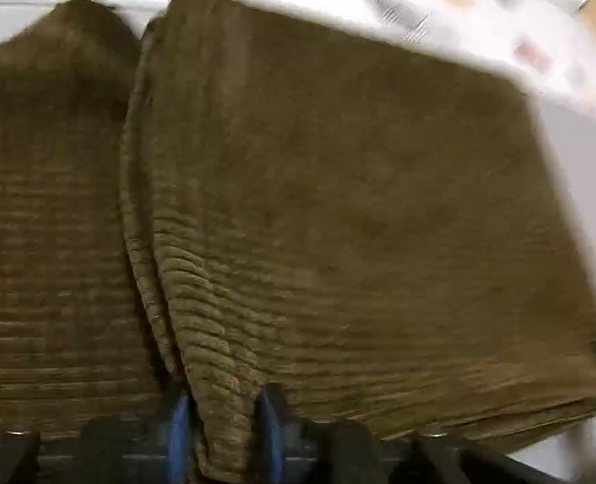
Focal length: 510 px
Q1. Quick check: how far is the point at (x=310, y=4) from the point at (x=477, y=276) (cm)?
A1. 24.9 centimetres

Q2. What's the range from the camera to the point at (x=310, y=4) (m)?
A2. 0.369 metres

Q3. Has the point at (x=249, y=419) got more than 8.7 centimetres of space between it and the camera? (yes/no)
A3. Yes

